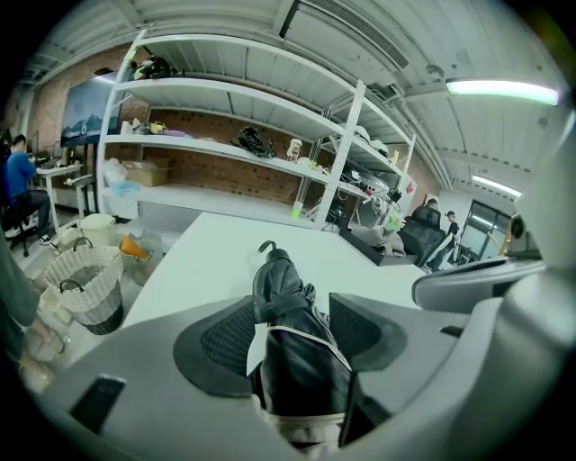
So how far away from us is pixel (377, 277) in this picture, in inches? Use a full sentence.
The camera sees pixel (377, 277) at a depth of 11.5 in.

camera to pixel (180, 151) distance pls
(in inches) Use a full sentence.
From the lens, pixel (180, 151) is about 43.4 in away.

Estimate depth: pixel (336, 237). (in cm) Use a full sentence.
The z-distance from the camera to pixel (336, 237) is 49.5 cm.

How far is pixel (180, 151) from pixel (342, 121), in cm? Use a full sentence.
Going straight from pixel (180, 151) to pixel (342, 121) covers 191.8 cm.

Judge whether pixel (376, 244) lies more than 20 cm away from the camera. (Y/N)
Y

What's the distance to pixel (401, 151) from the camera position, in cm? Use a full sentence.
Looking through the camera, pixel (401, 151) is about 149.0 cm away.

